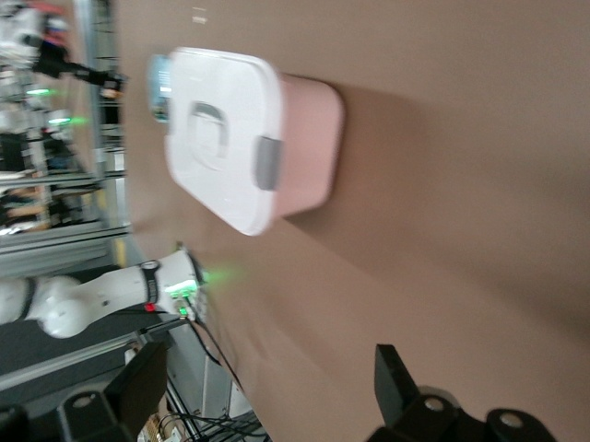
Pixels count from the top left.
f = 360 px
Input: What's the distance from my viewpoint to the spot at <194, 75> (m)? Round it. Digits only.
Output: 0.55
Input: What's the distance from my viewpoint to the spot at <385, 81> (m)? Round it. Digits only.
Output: 0.47
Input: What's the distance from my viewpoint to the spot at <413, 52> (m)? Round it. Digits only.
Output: 0.43
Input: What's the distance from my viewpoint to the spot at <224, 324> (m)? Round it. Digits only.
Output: 0.98
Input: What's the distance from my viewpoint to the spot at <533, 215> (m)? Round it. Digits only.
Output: 0.36
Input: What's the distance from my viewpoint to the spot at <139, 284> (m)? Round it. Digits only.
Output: 1.01
